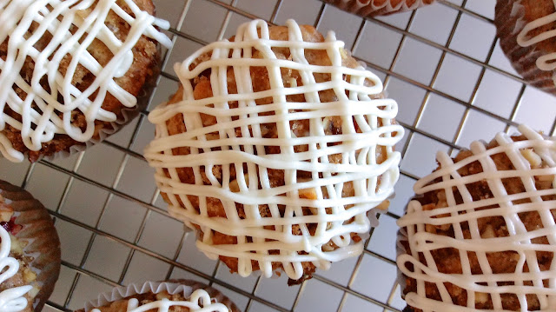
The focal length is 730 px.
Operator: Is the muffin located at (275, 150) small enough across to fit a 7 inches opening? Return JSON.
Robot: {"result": true}
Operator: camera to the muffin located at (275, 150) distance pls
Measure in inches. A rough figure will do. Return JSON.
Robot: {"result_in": 8}
